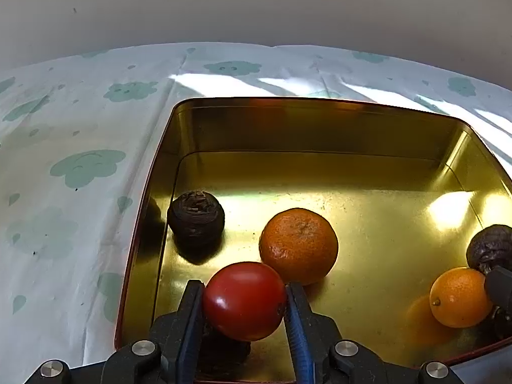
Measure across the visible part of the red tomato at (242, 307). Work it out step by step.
Actual size ≈ 2.9 cm
Endpoints: (237, 339), (251, 261)
Size in the image = sqrt((251 - 237)^2 + (339 - 261)^2) = 79 px
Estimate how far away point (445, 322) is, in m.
0.134
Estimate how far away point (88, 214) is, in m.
0.199
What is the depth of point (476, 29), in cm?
41.3
